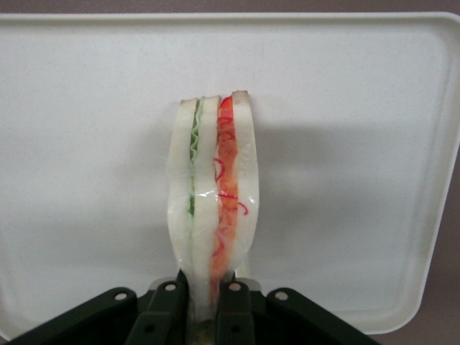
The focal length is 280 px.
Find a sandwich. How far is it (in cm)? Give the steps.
Location: (213, 202)
Edges: (167, 217), (257, 217)
Span in the image = 257 - 167 = 90 px
True span ≈ 4.4 cm
Distance from the camera = focal length × true span / span in the image = 280 × 4.4 / 90 = 13.7 cm
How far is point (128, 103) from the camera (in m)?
0.199
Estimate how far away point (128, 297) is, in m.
0.108
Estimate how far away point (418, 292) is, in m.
0.252
